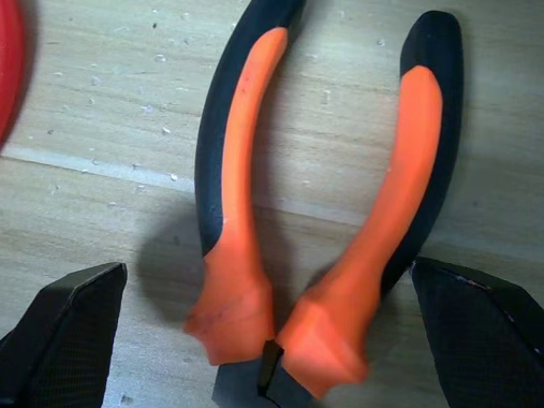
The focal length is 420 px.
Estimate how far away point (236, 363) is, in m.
0.095
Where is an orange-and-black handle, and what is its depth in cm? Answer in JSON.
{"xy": [321, 337], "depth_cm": 9.2}
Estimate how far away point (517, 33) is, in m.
0.103
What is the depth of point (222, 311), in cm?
9.4
